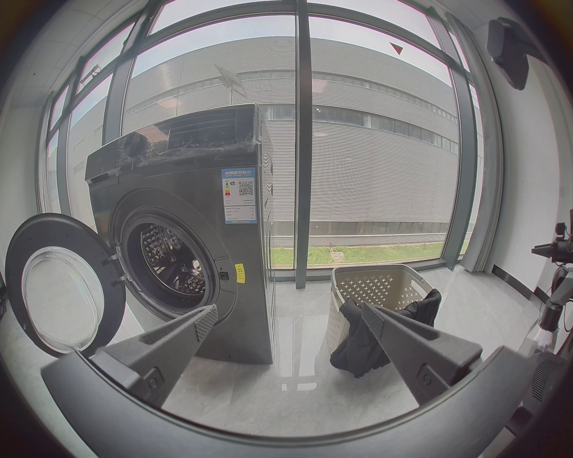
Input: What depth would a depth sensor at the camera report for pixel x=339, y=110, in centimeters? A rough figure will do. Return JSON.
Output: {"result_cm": 77}
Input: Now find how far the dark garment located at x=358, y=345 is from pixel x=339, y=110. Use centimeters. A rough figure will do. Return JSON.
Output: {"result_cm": 113}
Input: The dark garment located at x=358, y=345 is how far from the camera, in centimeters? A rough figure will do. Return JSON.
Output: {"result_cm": 34}
